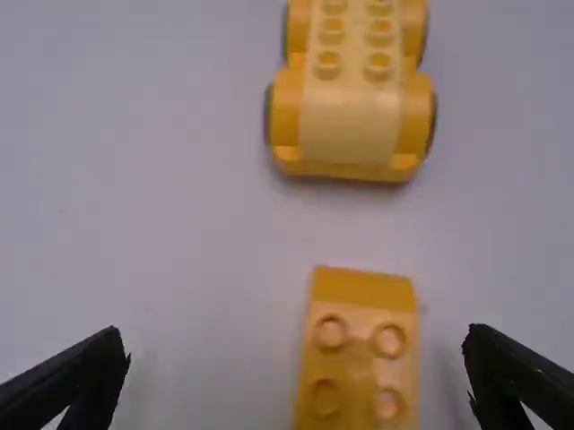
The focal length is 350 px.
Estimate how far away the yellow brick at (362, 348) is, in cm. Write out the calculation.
Physical size: about 3.2 cm
Opposite edges: (301, 347), (417, 350)
Size in pixels = sqrt((417 - 301)^2 + (350 - 347)^2) = 116 px
Depth = focal length * physical size / size in pixels = 350 * 3.2 / 116 = 9.7 cm
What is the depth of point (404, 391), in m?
0.090
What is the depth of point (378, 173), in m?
0.127
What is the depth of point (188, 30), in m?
0.188
